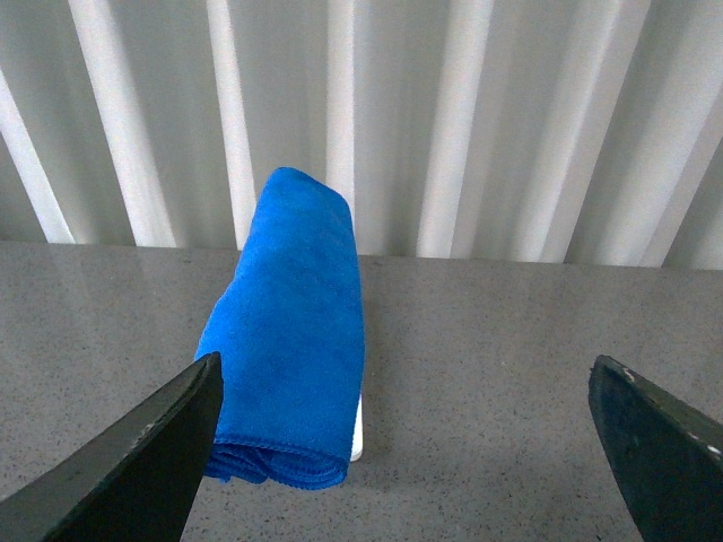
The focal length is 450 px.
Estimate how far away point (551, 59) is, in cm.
57.7
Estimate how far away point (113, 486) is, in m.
0.063
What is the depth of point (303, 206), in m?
0.451
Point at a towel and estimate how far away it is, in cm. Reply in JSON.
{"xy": [295, 328], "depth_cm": 31.3}
